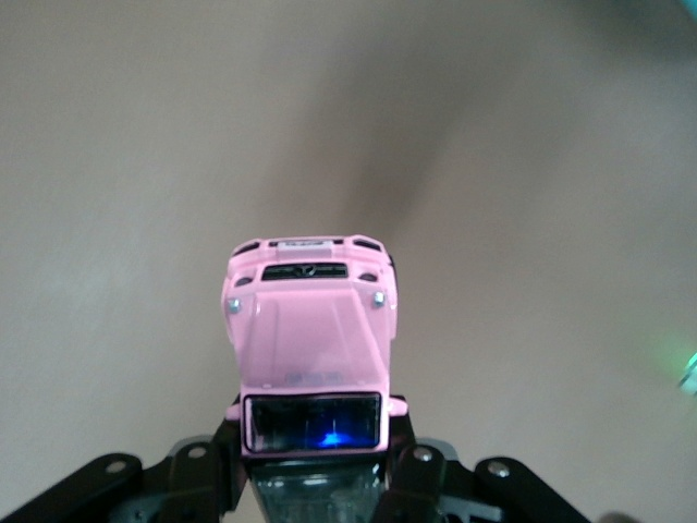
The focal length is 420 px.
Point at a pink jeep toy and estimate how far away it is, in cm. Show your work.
Pixel: (310, 302)
Edges: (308, 237), (318, 452)
Apparent size = √((318 - 308)² + (452 - 237)²) = 215 px
Physical size ≈ 6.5 cm
Depth = focal length · physical size / apparent size = 420 · 6.5 / 215 = 12.7 cm
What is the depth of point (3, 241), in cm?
30.5
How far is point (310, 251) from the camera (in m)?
0.13
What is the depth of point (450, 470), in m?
0.12
